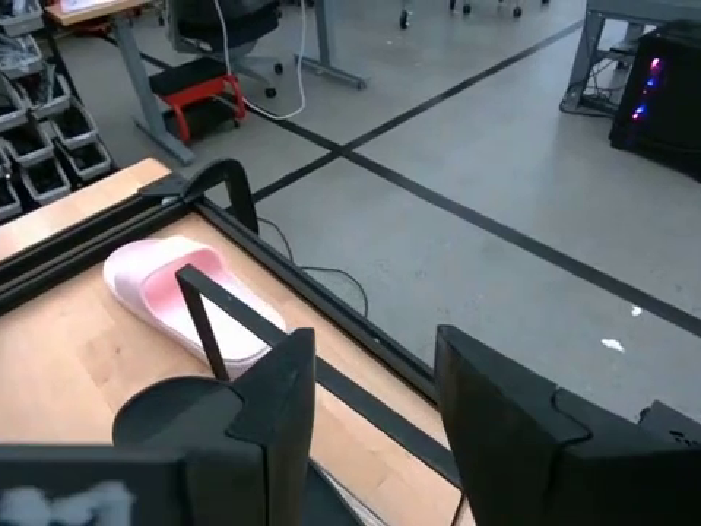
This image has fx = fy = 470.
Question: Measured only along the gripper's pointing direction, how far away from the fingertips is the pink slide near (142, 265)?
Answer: 36.2 cm

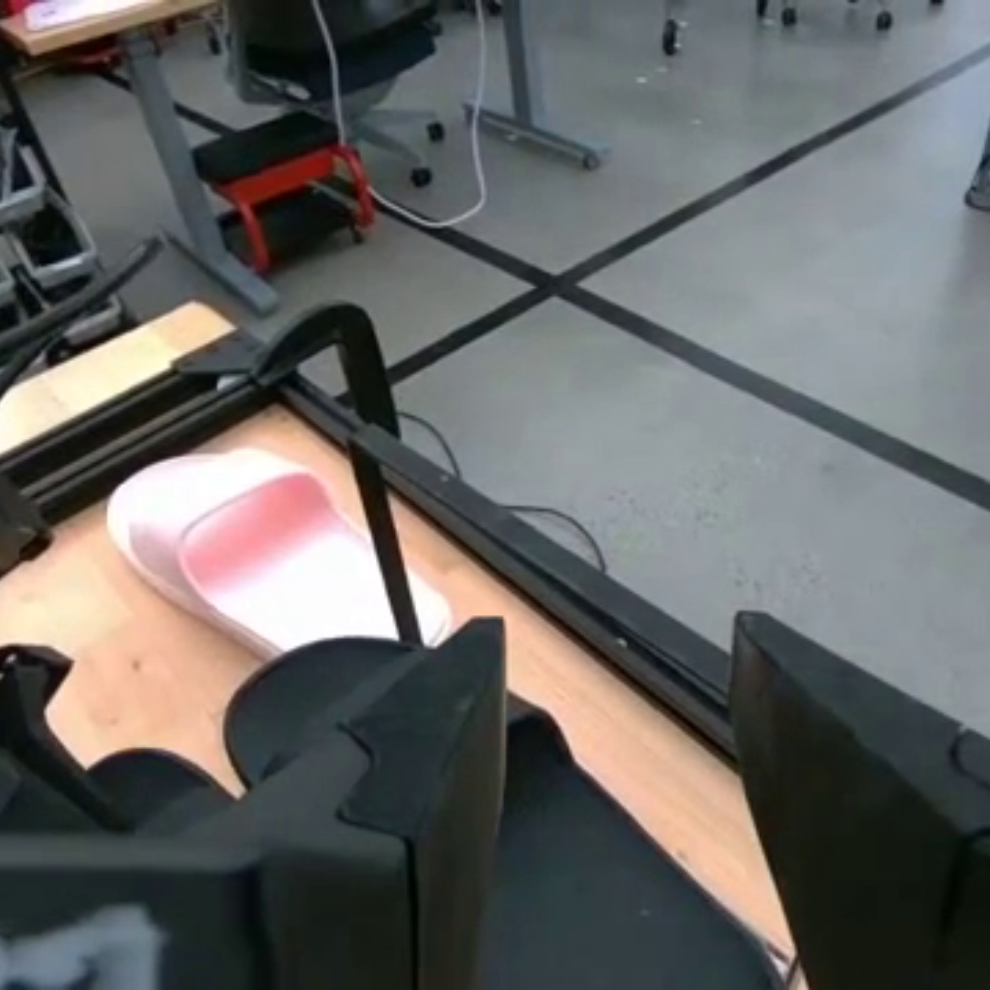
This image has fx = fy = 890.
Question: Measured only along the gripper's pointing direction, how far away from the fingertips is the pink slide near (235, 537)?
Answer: 35.5 cm

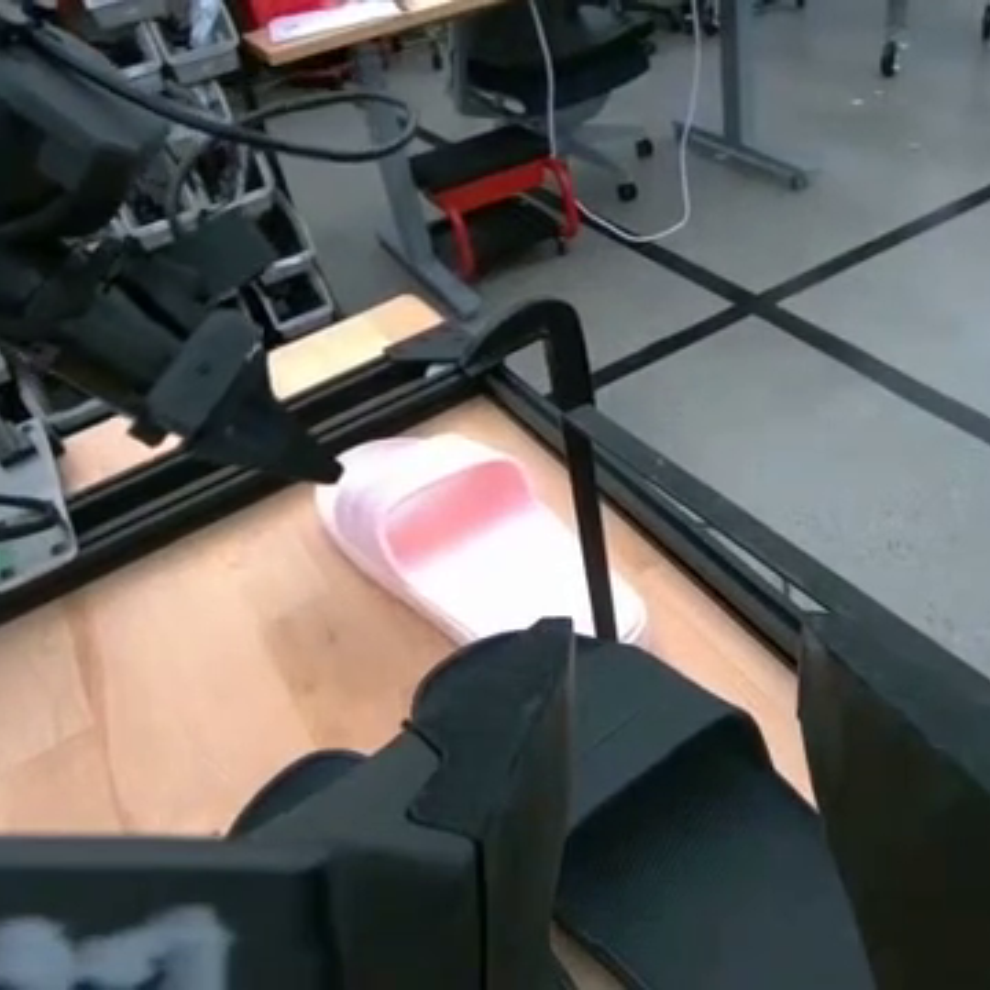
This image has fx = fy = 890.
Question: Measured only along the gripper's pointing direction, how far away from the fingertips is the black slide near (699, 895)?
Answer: 13.4 cm

